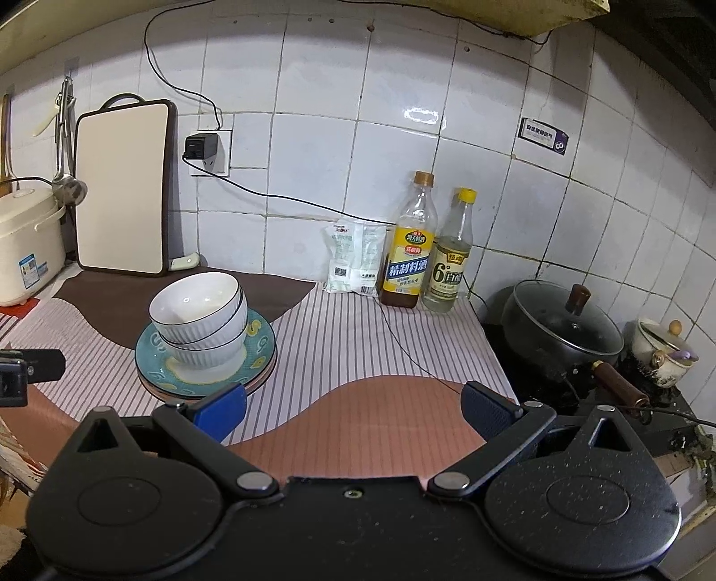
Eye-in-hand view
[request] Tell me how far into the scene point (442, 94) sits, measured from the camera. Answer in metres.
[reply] about 0.493 metres
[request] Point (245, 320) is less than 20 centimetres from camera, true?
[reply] no
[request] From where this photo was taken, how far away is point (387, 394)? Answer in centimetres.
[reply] about 45.8 centimetres
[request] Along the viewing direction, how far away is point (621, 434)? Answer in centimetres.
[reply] about 6.4 centimetres
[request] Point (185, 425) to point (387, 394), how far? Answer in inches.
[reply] about 15.8 inches
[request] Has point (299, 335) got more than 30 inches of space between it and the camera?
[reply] no
